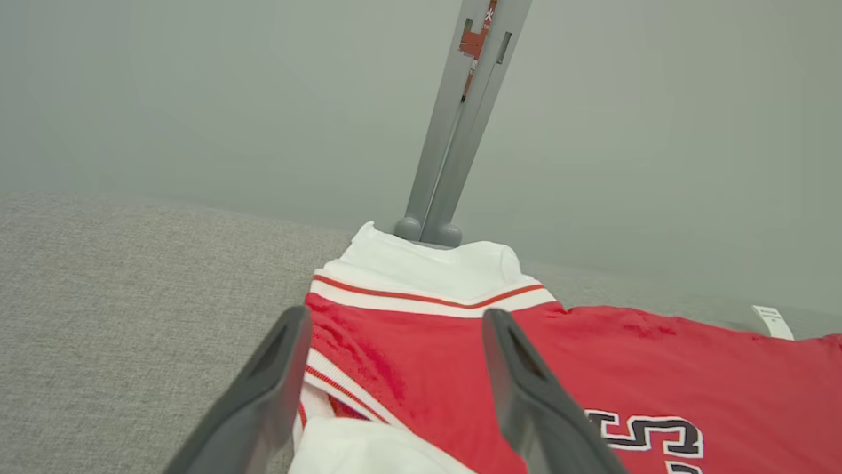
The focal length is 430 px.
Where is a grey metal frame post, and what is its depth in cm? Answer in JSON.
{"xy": [459, 117], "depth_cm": 56.9}
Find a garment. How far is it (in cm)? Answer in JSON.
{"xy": [787, 464], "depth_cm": 21.9}
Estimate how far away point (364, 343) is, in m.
0.216
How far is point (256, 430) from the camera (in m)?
0.075
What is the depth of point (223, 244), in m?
0.282
